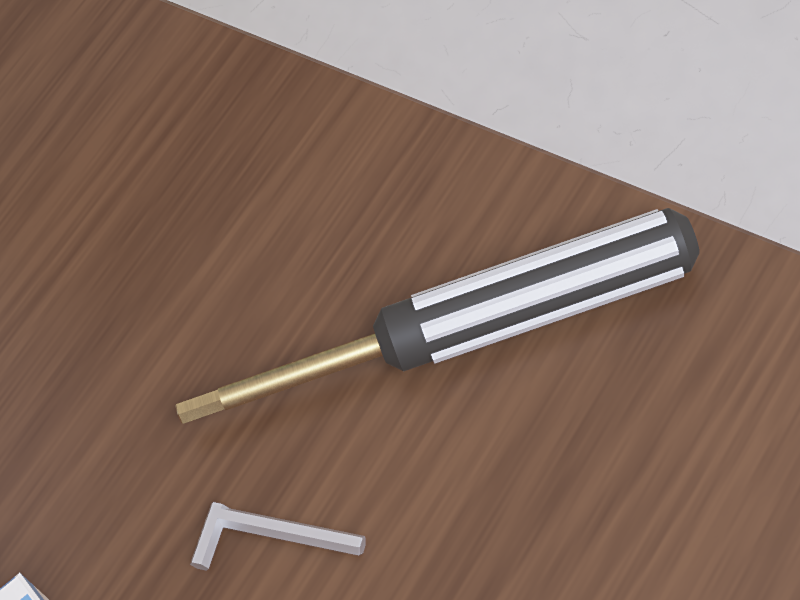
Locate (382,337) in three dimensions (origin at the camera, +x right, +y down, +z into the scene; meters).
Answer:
(-0.004, 0.008, 0.371)

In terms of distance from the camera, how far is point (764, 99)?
1120 millimetres

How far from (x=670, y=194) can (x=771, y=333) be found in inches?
29.15

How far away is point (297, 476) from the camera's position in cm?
37.4

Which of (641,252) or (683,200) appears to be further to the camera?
(683,200)

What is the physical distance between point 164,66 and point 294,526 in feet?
0.445

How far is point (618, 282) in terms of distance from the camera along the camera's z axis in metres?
0.370

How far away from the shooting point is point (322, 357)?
0.375 metres

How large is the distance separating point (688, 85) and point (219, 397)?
812mm

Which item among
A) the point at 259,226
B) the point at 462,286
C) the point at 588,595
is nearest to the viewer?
the point at 588,595

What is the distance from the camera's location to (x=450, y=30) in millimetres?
1199

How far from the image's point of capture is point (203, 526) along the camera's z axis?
0.370 m

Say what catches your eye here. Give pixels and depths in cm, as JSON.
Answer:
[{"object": "hex key", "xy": [269, 529], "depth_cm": 36.5}]

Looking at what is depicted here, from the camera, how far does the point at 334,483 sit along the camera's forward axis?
1.219ft

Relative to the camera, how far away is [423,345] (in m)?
0.370

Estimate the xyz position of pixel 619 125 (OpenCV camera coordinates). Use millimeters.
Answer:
(144, -114, 1133)

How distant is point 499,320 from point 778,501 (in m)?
0.069

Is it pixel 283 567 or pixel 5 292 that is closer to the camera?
pixel 283 567
